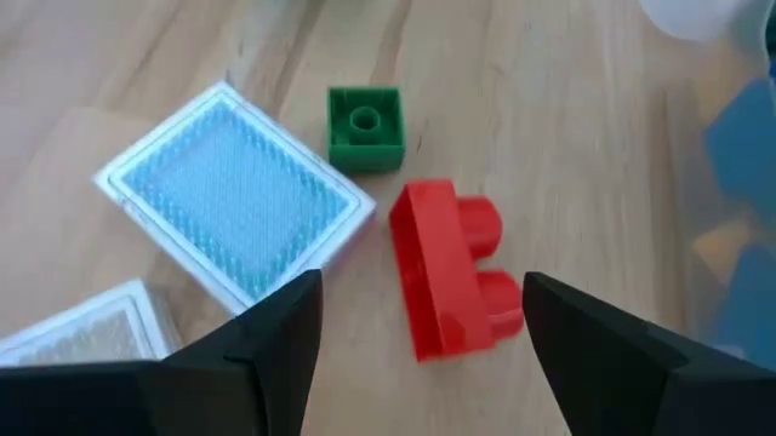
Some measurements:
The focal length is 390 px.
<question>To pan the camera from the small green block at pixel (365, 108) toward the blue-backed white-bordered card at pixel (235, 198), which way should it turn, left or right?</question>
<answer>left</answer>
<question>If the red block at pixel (464, 307) were slid straight toward the blue-backed white-bordered card at pixel (235, 198), would it move left or right across the image?</question>
<answer>left</answer>
